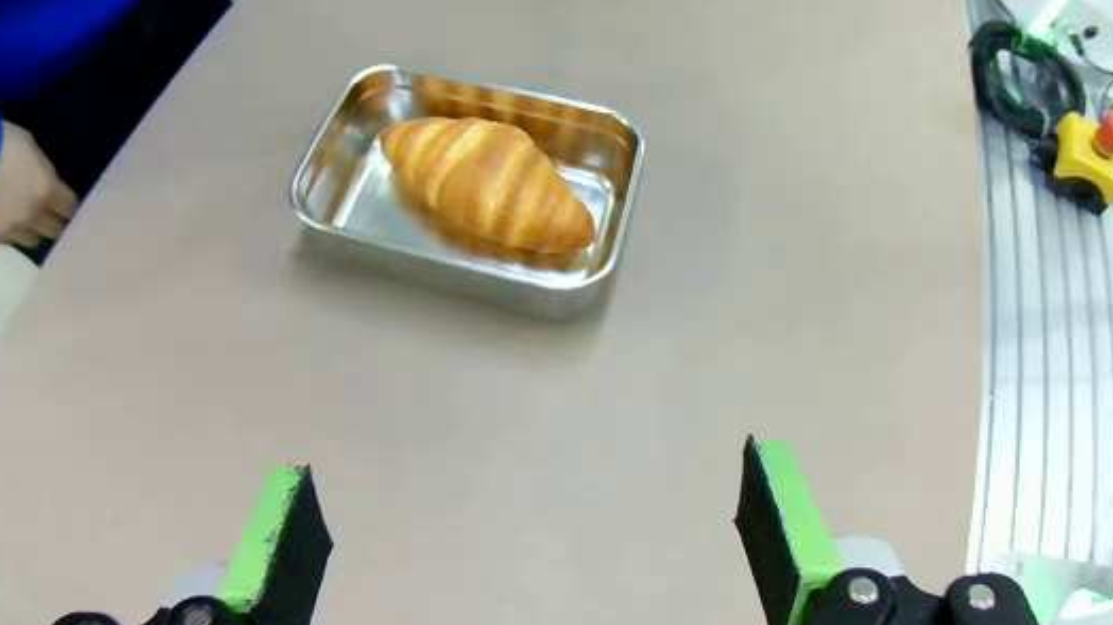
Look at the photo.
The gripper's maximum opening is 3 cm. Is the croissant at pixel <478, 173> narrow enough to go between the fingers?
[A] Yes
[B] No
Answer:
[B] No
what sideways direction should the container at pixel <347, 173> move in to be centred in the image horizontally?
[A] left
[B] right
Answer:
[B] right
